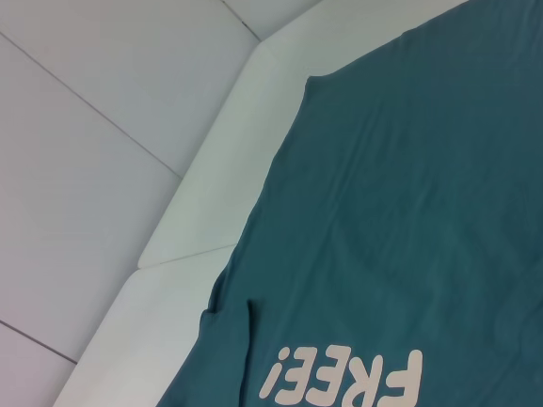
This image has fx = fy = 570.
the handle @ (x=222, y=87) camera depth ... Not found
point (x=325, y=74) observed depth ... 90.2 cm
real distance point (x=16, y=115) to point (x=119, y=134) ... 17.9 cm
